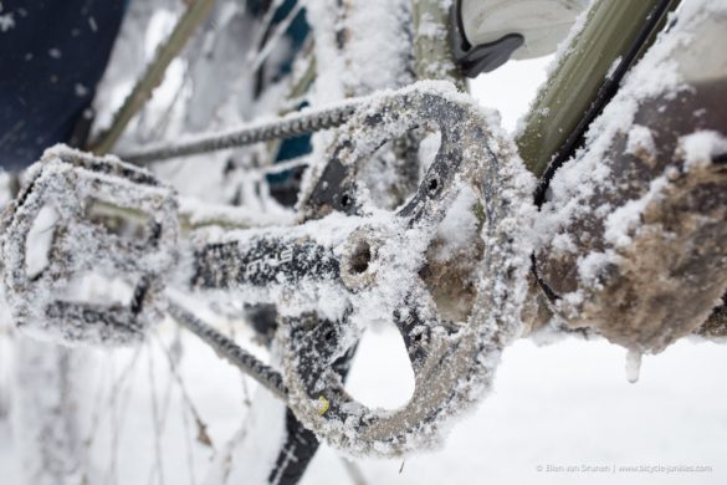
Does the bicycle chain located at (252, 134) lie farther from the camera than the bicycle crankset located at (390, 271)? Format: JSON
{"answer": true}
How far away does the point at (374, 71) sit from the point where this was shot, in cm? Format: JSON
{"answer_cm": 51.3}
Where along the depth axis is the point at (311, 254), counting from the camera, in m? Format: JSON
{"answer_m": 0.391}
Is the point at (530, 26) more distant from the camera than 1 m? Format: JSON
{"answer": false}
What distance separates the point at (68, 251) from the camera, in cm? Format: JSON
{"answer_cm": 46.8}
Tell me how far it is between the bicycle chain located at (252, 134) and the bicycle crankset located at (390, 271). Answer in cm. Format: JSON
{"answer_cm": 21.8}
